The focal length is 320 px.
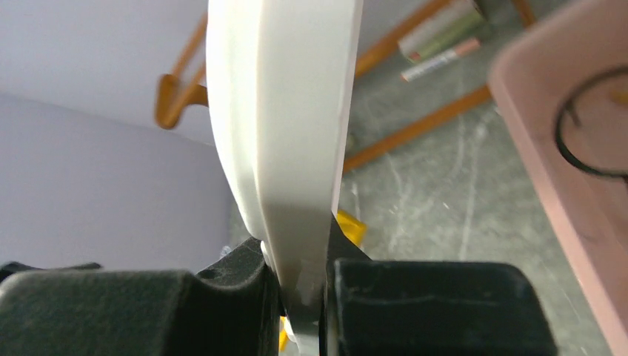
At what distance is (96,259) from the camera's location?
731 millimetres

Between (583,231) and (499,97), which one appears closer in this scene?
(583,231)

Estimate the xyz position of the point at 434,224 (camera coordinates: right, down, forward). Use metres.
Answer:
(0.161, 0.067, 0.452)

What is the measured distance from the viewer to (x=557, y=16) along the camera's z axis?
24.4cm

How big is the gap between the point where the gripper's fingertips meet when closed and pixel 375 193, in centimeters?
40.8

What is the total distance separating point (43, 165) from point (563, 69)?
955mm

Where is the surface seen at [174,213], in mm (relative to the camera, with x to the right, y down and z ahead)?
(-399, 103, 878)

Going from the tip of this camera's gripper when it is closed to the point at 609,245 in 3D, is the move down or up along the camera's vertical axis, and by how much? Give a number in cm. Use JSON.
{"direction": "down", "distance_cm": 3.7}

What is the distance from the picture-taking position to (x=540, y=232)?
35.3cm

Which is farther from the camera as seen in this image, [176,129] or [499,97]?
[176,129]

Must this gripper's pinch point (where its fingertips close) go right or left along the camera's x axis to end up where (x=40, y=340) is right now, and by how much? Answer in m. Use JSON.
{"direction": "left", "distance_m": 0.021}

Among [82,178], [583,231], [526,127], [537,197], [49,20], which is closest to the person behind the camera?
[583,231]

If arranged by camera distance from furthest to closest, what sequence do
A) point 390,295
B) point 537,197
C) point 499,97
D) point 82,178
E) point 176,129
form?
point 176,129, point 82,178, point 537,197, point 499,97, point 390,295

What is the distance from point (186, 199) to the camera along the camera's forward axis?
0.91m

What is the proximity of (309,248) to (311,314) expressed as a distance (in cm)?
2.7

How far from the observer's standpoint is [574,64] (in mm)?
278

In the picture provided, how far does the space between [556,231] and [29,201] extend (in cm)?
91.8

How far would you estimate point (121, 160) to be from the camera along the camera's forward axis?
2.729ft

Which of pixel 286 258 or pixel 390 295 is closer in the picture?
pixel 390 295

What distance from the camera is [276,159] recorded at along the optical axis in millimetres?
64

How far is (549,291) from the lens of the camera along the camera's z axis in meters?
0.34

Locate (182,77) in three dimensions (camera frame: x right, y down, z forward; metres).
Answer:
(-0.243, -0.175, 0.566)

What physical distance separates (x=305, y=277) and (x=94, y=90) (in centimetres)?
86.7

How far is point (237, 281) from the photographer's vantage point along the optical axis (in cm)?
7.0

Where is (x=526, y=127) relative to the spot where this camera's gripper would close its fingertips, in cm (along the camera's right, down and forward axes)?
(16.9, -5.7, 10.3)

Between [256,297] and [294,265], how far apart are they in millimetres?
19

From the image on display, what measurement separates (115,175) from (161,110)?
0.38m
